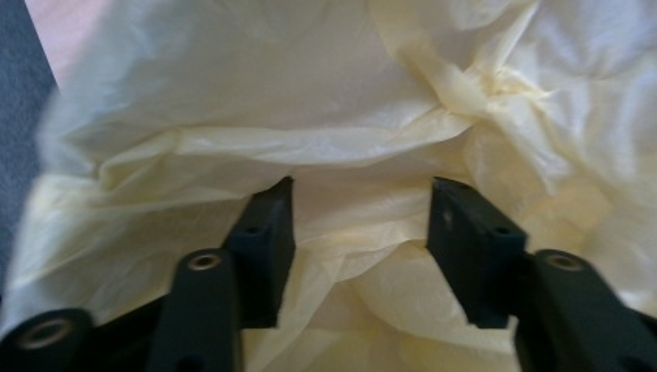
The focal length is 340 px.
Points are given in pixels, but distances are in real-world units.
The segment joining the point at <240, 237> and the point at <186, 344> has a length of 28 mm.
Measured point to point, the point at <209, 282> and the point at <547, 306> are 61 mm apart.
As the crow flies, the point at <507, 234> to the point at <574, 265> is 13 mm.
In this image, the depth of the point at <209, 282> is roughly 63 mm.
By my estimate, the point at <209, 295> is 60 mm from the camera.
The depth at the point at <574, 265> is 67 mm.
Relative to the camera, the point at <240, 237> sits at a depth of 74 mm.
